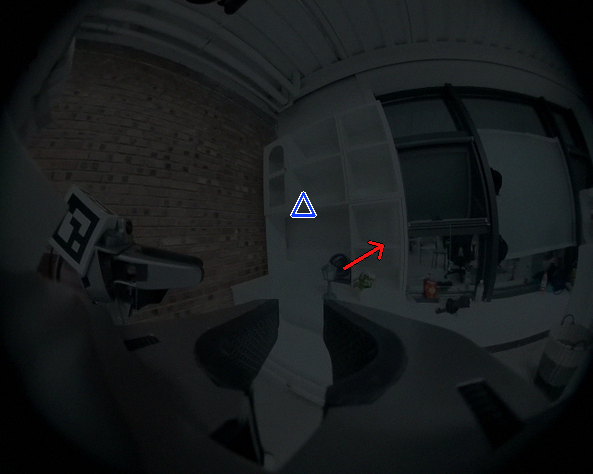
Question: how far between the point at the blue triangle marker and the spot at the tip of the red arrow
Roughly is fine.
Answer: About 68 centimetres.

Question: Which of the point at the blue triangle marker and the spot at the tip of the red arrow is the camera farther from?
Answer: The point at the blue triangle marker.

